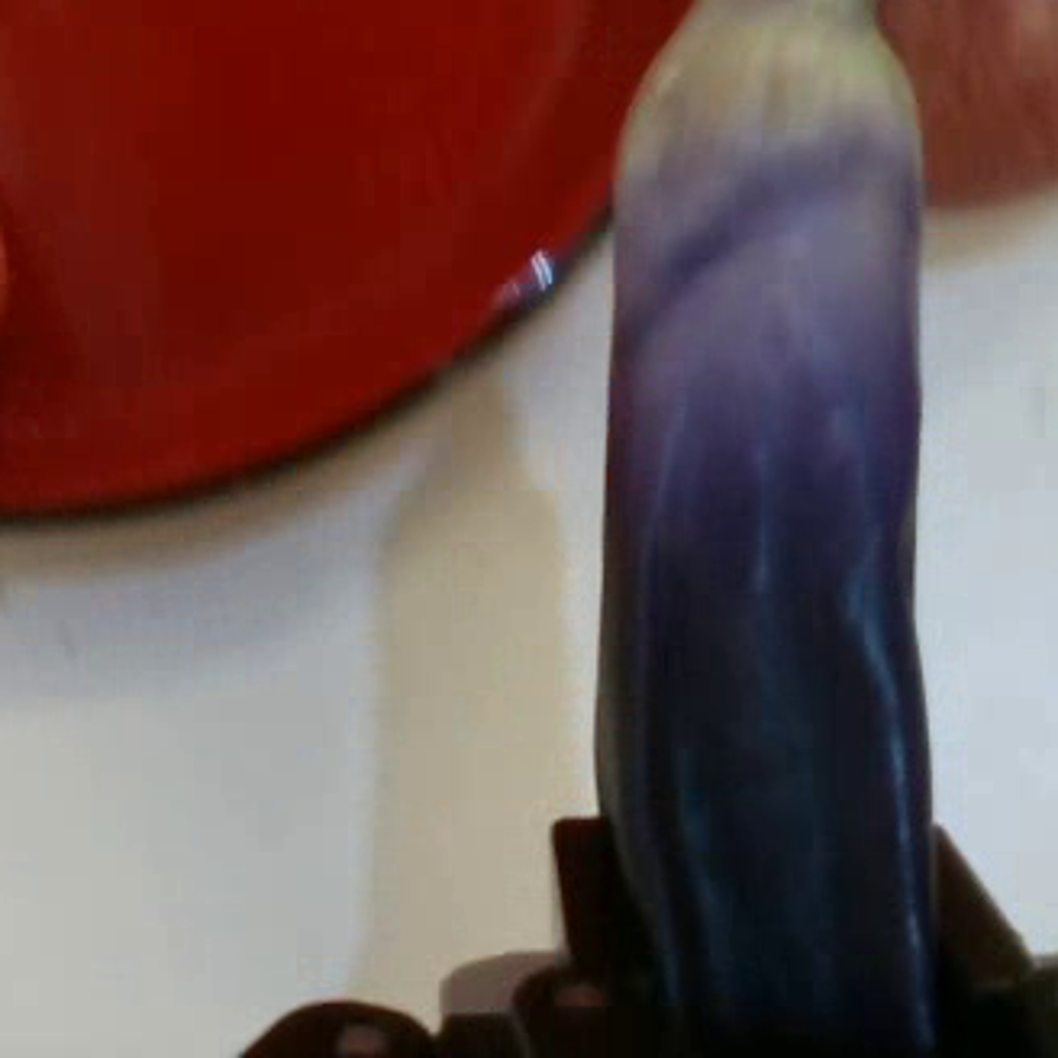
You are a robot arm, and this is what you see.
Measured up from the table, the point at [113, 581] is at 0.0 inches.
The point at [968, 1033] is 7.1 inches above the table.
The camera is 13.1 inches above the table.
